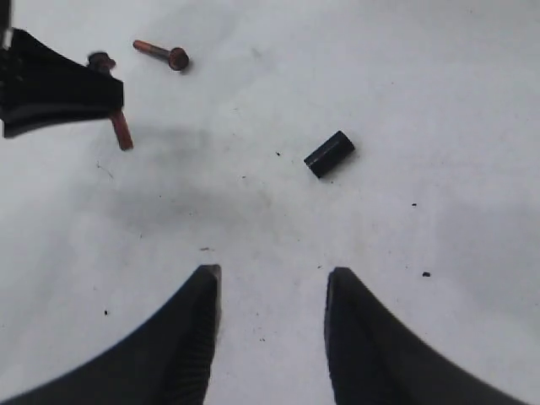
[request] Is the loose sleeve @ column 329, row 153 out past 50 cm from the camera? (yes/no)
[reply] No
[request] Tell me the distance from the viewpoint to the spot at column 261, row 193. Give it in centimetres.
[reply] About 30.6 cm from the camera.
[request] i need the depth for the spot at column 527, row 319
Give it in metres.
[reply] About 0.221 m from the camera.
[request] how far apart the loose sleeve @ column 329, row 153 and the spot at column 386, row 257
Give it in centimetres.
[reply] About 7.8 cm, straight-line.
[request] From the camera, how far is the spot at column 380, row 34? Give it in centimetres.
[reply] Roughly 31.4 cm.
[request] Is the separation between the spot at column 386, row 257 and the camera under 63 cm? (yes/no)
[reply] Yes
